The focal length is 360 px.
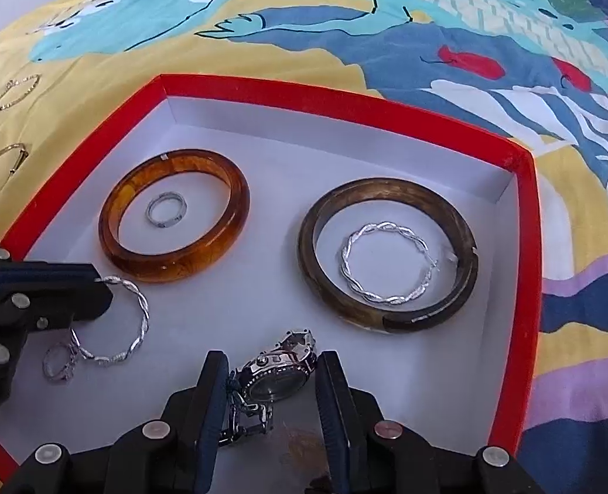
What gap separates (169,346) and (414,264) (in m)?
0.10

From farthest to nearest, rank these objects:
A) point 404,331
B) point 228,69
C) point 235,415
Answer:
point 228,69 > point 404,331 > point 235,415

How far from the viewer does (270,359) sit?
106 millimetres

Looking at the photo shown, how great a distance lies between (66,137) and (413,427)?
0.27 metres

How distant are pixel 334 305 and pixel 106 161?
0.453 feet

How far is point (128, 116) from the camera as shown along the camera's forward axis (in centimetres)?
17.3

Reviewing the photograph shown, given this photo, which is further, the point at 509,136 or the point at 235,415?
the point at 509,136

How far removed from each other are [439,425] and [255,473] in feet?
0.21

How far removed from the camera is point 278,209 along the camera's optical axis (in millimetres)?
163

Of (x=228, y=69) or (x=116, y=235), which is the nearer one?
(x=116, y=235)

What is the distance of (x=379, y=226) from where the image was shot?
0.16m

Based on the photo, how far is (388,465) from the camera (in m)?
0.07

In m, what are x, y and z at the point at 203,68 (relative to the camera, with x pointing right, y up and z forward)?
(-0.074, 0.139, 0.246)

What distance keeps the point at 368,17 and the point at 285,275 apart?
0.30m

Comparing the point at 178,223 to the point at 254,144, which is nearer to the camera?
the point at 178,223

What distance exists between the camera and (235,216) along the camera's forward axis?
0.501 feet

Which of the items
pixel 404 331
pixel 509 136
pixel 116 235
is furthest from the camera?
pixel 509 136

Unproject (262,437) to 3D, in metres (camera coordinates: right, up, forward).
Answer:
(-0.013, -0.064, 0.109)

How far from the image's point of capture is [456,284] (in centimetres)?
13.5

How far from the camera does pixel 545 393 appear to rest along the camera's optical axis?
11.0 centimetres

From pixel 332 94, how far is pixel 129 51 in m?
0.25

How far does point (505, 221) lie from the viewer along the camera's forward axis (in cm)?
14.1

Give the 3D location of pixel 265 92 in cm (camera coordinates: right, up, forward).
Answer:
(-1.9, 8.0, 17.3)
